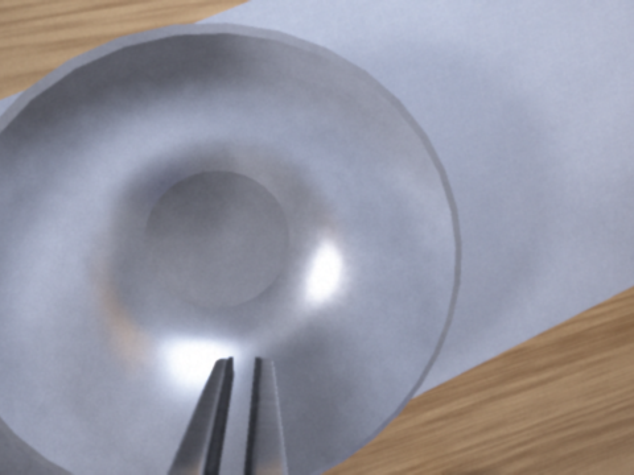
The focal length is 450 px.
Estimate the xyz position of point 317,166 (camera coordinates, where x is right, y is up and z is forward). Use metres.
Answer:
(0.000, 0.036, 0.228)

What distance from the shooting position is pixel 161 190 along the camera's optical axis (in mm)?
223

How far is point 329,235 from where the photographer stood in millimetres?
245

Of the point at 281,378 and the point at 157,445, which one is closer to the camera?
the point at 157,445

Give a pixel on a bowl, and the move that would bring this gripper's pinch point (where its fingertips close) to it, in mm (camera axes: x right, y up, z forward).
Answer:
(198,251), offset (-45, 26, 124)

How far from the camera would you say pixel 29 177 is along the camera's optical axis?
0.545 ft

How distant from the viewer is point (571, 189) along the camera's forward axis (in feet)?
0.978

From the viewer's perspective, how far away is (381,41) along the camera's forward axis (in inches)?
9.37

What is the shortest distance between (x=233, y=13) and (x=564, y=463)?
0.411 metres

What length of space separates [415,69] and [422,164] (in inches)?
3.59

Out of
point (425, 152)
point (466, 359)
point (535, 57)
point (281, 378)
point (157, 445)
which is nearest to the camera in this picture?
point (425, 152)

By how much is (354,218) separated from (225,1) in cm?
12.4

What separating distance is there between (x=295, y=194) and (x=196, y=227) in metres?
0.056

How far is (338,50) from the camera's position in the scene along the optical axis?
0.765 ft

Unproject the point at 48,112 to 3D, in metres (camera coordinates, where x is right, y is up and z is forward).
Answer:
(-0.093, 0.043, 0.149)

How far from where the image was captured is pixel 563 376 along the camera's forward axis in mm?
345

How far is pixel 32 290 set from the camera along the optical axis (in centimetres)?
18.4
